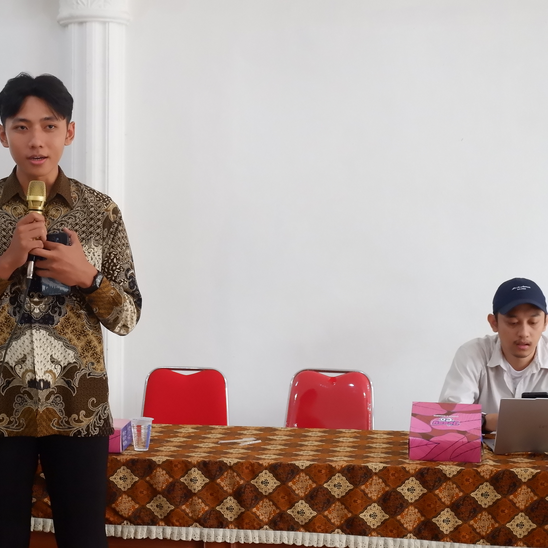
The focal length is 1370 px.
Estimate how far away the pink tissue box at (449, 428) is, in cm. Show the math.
Endpoints: (409, 432), (481, 432)
Physical size ≈ 21.7 cm
Size in the image = 481 − 409 = 72 px
Distance = focal length × physical size ÷ size in the image = 1370 × 21.7 ÷ 72 = 412.9 cm
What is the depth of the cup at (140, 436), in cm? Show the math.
Endpoints: (142, 416), (137, 450)
Physical size ≈ 10.7 cm
Size in the image = √((142 − 137)² + (450 − 416)²) = 34 px
Distance = focal length × physical size ÷ size in the image = 1370 × 10.7 ÷ 34 = 431.1 cm
